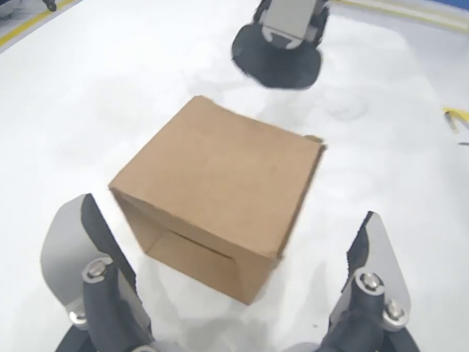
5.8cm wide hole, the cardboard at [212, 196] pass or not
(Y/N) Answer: N
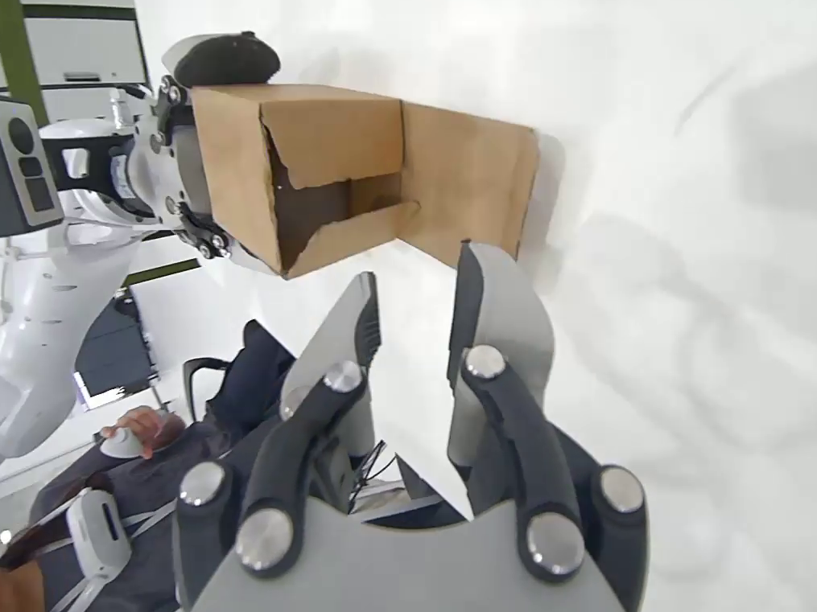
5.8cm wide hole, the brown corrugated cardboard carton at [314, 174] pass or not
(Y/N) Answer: N
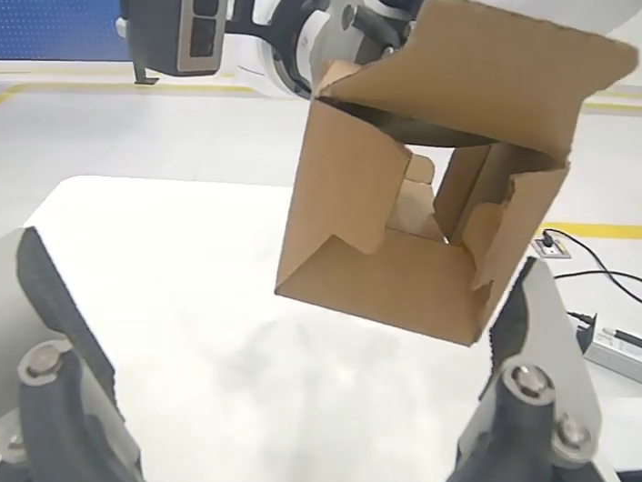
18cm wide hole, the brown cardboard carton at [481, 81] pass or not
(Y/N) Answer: Y
